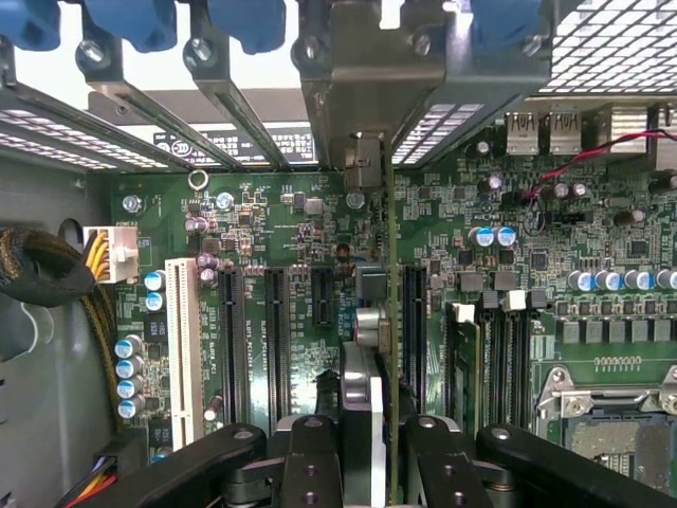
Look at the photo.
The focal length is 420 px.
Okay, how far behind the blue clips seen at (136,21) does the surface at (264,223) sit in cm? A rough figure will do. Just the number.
12
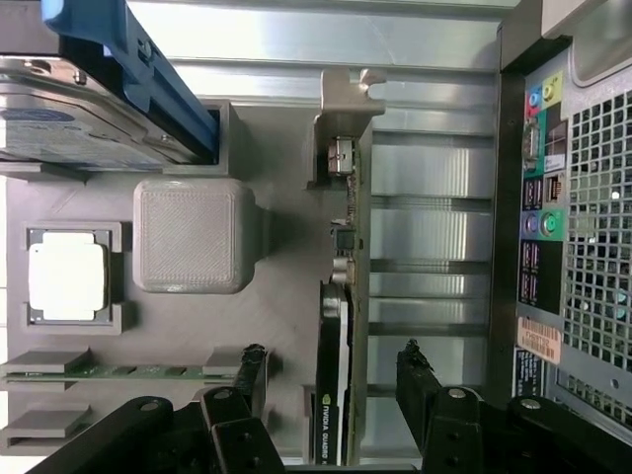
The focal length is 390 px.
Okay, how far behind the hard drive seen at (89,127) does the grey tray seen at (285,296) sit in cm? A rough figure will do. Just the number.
10
